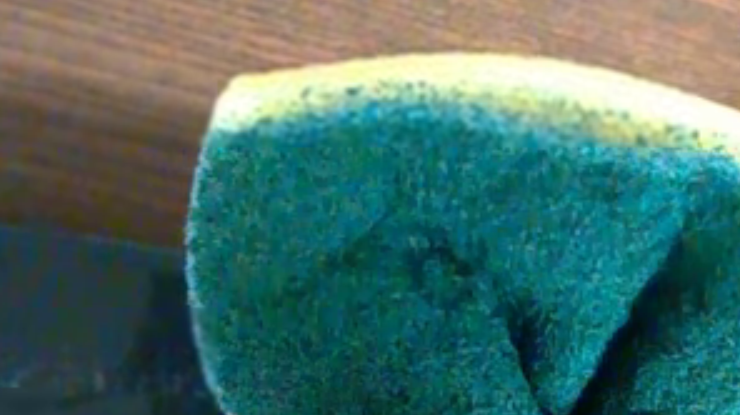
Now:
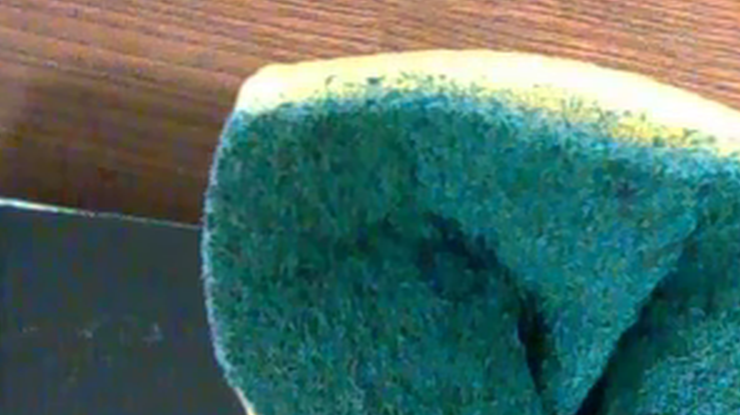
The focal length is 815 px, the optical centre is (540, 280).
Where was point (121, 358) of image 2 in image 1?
[54, 412]
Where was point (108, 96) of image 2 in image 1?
[52, 111]
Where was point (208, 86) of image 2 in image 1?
[172, 105]
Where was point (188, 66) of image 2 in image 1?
[150, 82]
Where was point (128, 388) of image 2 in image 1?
out of view
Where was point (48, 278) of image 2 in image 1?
out of view
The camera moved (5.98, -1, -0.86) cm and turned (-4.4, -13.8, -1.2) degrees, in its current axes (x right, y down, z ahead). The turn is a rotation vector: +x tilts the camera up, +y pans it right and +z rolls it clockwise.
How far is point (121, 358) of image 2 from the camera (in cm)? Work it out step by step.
In image 1: (54, 412)
Lens distortion: small
Without the rotation = (54, 412) rotated by (4.4, 13.8, 1.2) degrees = (292, 331)
Shift in x = 292 − 121 = 171 px
Pixels from centre = 292 − 540 = -248 px
Depth = (focal length × move right − pixels from centre × move ahead) / shift = (815 × 5.98 − (-248) × (-0.86)) / 171 = (4873.7 − 213.28) / 171 = 4660.42 / 171 = 27.3 cm
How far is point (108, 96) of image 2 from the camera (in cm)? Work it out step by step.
In image 1: (52, 111)
Lens distortion: small
Without the rotation = (52, 111) rotated by (4.4, 13.8, 1.2) degrees = (287, 58)
Shift in x = 287 − 108 = 179 px
Pixels from centre = 287 − 540 = -253 px
Depth = (focal length × move right − pixels from centre × move ahead) / shift = (815 × 5.98 − (-253) × (-0.86)) / 179 = (4873.7 − 217.58) / 179 = 4656.12 / 179 = 26.0 cm
